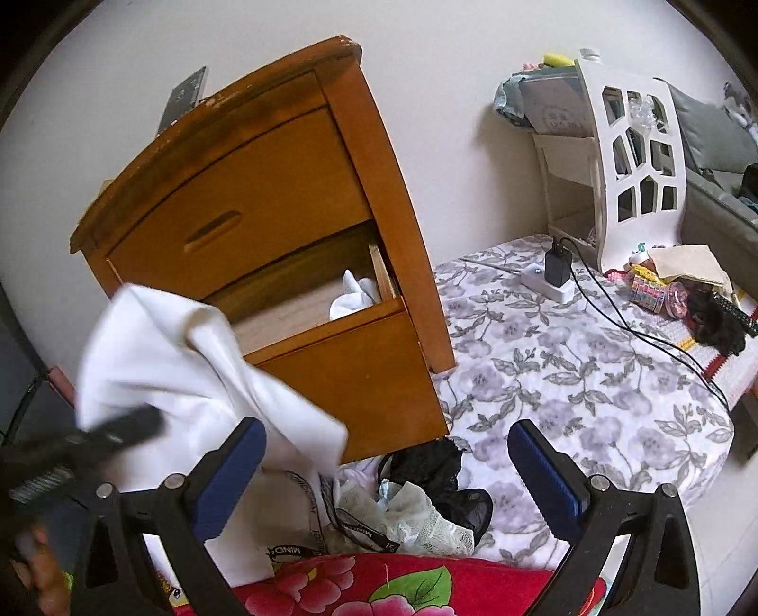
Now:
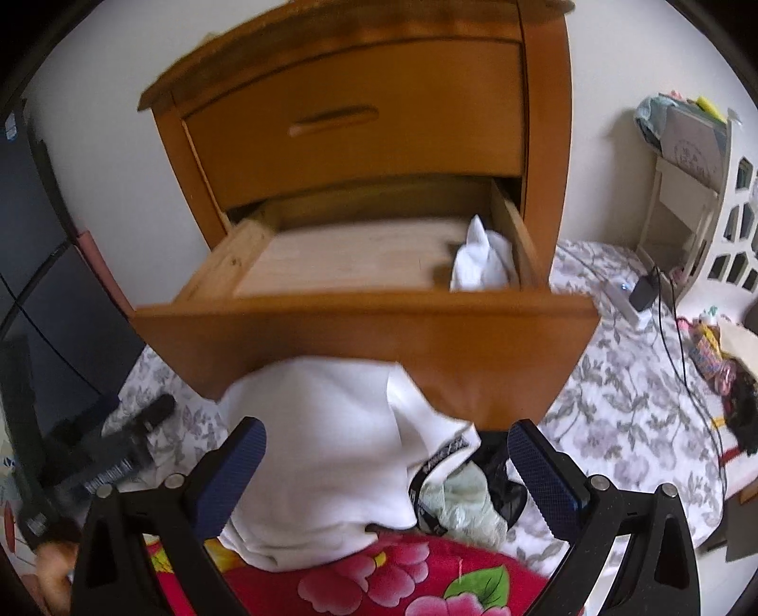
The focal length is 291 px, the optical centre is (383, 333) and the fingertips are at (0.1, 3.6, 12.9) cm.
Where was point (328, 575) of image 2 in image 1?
[269, 590]
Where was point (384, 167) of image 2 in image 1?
[260, 258]
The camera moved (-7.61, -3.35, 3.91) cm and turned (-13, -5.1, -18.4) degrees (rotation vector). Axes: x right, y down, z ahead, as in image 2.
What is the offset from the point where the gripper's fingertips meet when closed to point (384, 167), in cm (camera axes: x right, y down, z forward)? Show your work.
In image 1: (260, 258)
Lens distortion: too large to triangulate
Estimated depth: about 26.8 cm
Right of the camera: about 0.1 cm
Down from the camera: about -17.2 cm
Offset = (right, down, depth) - fingertips = (0.1, -17.2, 26.8) - (0.1, 3.6, 12.9) = (0.0, -20.8, 13.9) cm
Between the fingers? no
